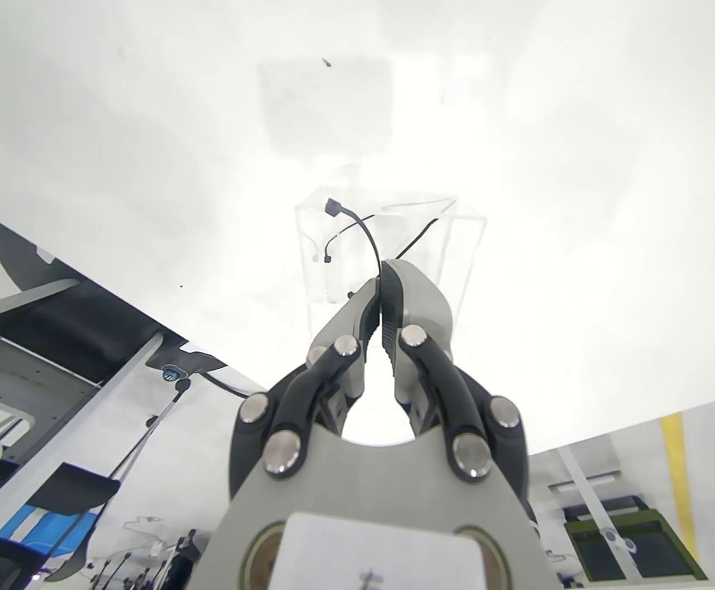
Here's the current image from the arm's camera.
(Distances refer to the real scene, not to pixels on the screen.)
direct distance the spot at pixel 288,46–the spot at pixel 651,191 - 219mm
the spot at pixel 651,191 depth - 151mm
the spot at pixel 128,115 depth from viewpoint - 134mm
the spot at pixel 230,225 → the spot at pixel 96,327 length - 637mm
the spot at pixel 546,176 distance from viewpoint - 148mm
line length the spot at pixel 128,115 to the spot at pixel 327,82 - 109mm
